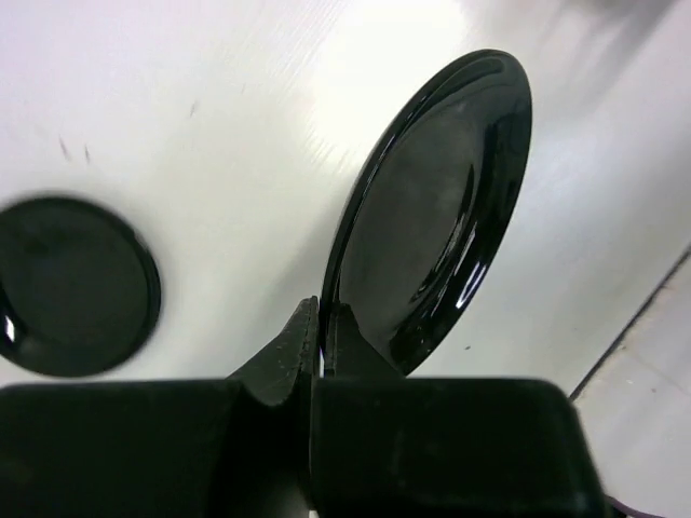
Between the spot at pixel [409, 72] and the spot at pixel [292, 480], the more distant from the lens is the spot at pixel [409, 72].
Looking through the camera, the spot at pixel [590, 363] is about 39 cm away.
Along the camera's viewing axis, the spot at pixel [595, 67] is 34 cm out.
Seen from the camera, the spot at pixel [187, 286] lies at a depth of 35 cm.
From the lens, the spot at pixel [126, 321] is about 34 cm away.
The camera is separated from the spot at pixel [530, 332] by 38 cm.
